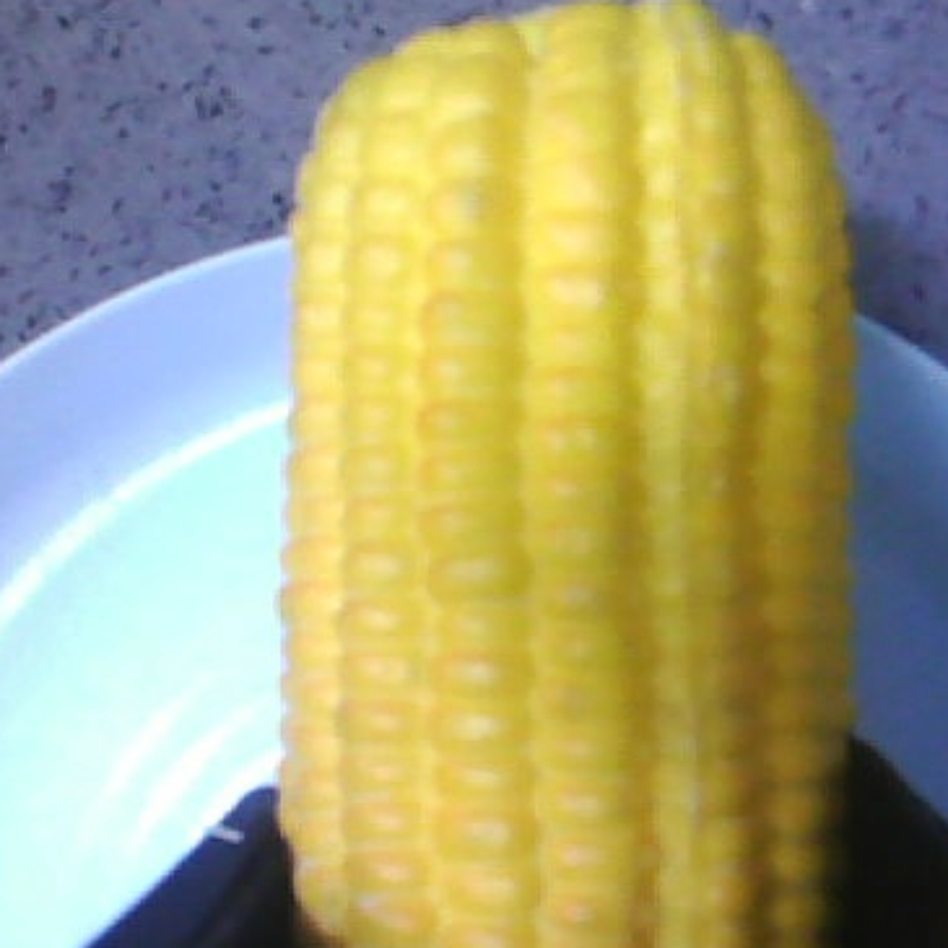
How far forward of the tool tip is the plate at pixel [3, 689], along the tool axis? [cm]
4.9 centimeters
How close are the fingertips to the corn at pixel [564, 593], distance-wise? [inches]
1.3 inches
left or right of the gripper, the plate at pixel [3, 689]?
left
